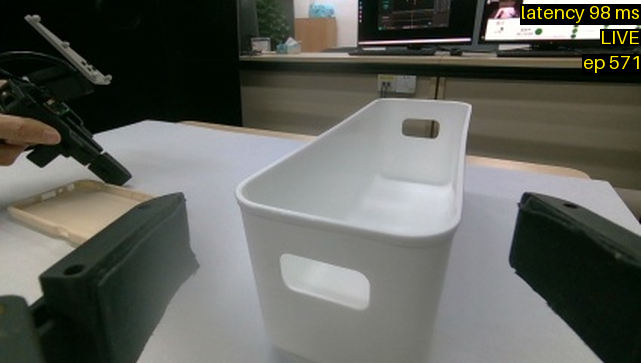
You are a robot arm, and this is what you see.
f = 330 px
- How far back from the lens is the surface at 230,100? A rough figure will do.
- 1.5 meters
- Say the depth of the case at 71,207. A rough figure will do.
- 0.3 meters
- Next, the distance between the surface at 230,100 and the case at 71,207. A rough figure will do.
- 1.2 meters
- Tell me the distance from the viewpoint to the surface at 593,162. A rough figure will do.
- 1.3 meters
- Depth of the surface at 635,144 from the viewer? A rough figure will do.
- 1.2 meters
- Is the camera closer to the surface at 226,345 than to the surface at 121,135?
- yes
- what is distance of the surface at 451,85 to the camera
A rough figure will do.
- 1.4 meters
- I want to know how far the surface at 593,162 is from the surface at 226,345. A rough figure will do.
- 1.6 meters
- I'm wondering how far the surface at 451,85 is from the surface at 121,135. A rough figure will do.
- 1.3 meters
